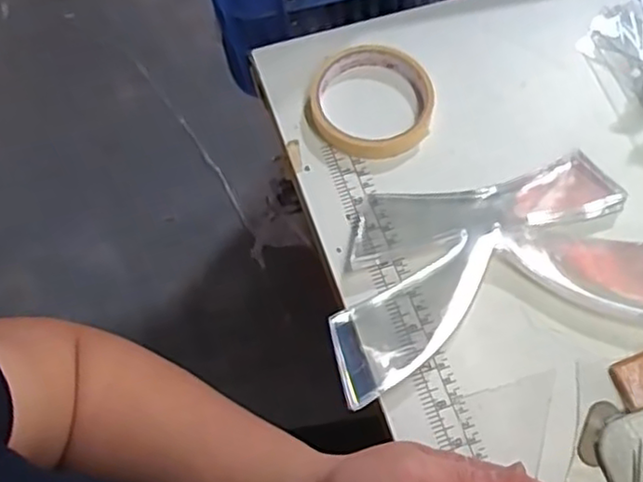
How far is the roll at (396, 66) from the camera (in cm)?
48.5
